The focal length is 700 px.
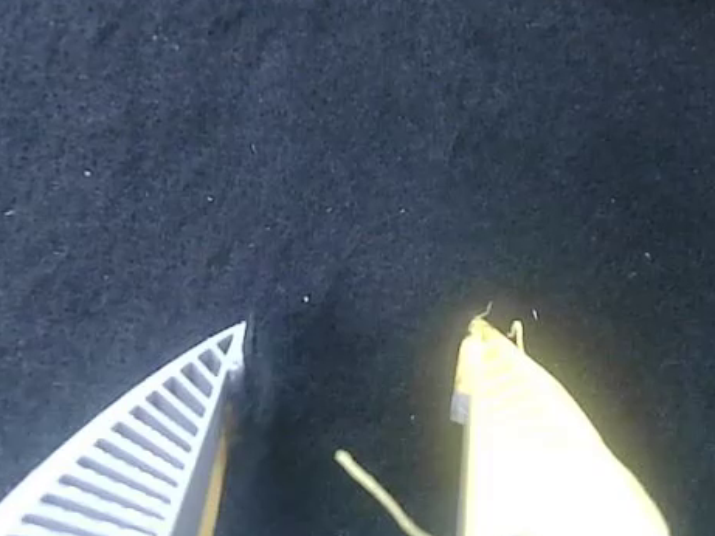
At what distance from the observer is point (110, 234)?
162mm

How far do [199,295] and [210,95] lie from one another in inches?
1.93

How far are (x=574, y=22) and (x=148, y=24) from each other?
0.107 meters

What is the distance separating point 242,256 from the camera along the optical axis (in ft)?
0.535

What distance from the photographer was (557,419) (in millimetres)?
103

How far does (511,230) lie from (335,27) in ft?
0.217

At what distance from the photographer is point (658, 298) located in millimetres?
168

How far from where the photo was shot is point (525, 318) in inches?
6.47

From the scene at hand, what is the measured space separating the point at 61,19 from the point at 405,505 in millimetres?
141

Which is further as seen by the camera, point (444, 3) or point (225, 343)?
point (444, 3)

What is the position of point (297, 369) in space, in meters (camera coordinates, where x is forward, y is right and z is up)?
(0.159, -0.014, -0.023)

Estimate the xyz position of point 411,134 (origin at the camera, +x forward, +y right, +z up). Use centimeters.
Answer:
(17.0, 1.3, 3.2)

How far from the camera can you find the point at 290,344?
160 mm

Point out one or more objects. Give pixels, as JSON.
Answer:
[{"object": "thin loose thread", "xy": [383, 501]}]

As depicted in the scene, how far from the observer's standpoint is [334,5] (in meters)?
0.174

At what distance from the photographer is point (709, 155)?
0.175 meters
